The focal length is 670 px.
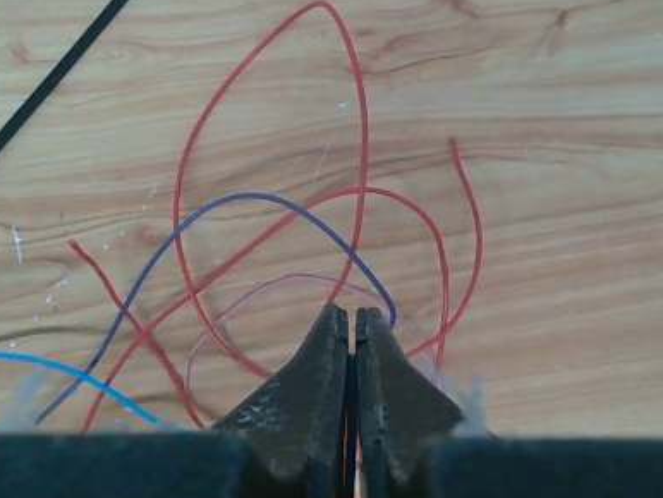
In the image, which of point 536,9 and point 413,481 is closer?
point 413,481

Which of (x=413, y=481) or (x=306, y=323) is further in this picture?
(x=306, y=323)

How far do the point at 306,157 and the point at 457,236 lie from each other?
0.201 feet

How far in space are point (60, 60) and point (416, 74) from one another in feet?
0.426

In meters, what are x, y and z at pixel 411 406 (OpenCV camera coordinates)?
(0.011, 0.021, 0.090)

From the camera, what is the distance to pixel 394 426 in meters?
0.082

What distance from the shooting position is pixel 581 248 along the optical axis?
23.7 cm

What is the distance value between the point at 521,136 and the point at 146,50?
0.461ft

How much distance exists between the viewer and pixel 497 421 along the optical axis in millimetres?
232

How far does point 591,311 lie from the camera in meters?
0.235

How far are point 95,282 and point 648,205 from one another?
200 mm

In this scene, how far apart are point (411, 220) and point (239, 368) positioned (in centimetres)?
7.9

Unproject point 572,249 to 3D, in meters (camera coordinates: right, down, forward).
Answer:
(0.087, 0.000, 0.237)

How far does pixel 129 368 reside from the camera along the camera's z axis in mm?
235

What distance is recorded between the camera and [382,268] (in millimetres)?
237

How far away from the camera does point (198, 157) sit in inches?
9.50

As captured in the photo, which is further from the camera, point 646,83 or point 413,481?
point 646,83

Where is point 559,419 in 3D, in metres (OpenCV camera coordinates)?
(0.080, 0.060, 0.231)

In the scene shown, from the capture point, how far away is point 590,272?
0.236 m

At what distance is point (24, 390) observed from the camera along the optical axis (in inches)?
9.23
